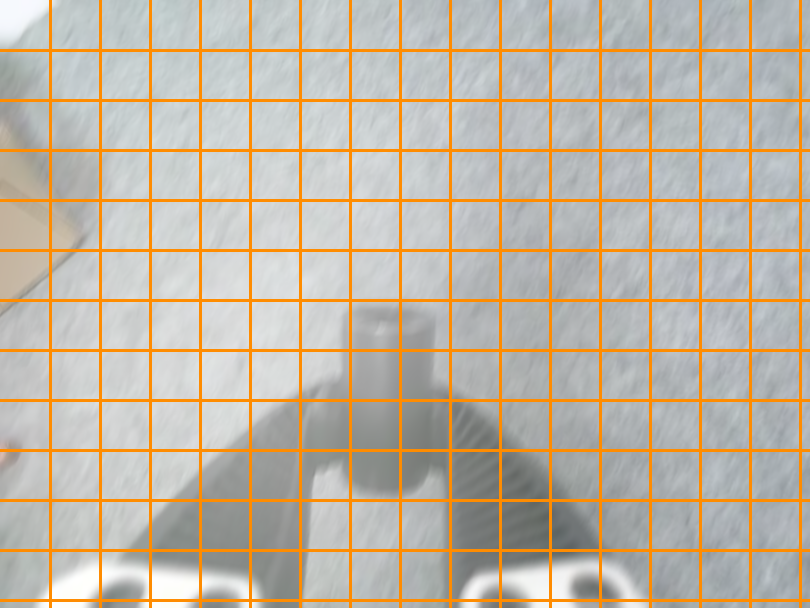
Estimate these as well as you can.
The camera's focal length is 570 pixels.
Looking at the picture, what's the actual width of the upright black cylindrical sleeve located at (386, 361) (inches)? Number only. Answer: 0.8
